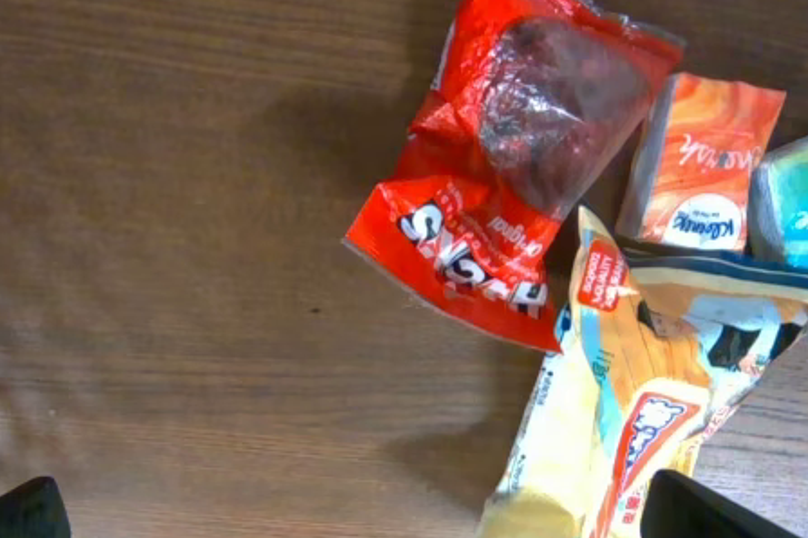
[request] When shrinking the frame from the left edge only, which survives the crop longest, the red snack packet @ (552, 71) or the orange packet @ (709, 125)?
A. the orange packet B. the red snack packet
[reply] A
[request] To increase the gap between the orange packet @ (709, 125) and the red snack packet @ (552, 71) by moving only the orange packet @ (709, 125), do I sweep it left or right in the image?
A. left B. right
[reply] B
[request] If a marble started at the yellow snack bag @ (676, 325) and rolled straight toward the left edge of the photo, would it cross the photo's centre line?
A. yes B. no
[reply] A
